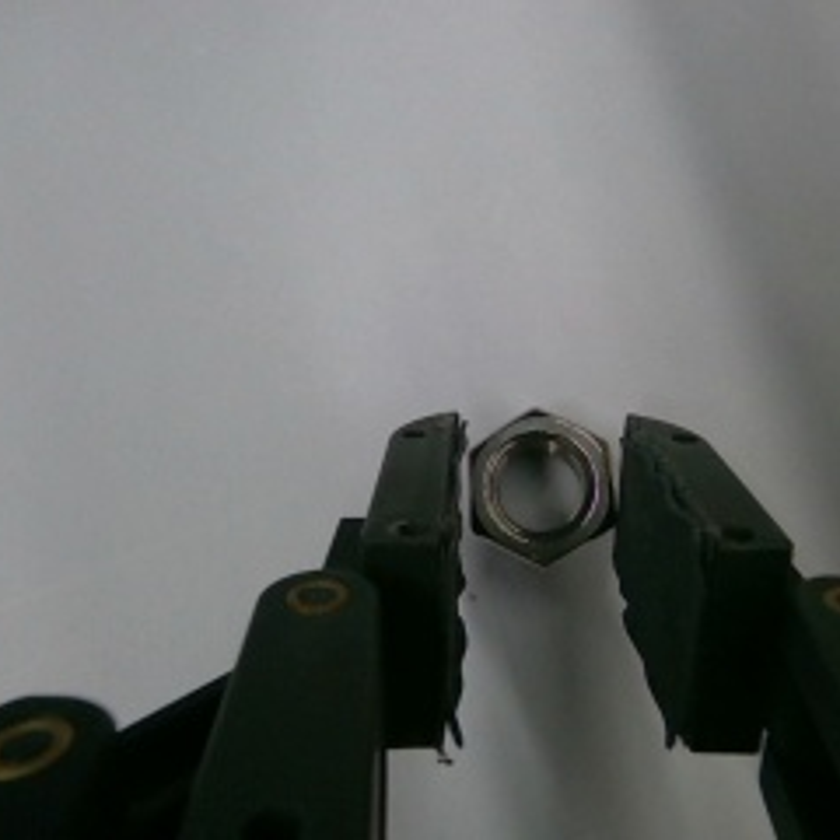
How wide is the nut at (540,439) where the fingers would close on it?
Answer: 17 mm
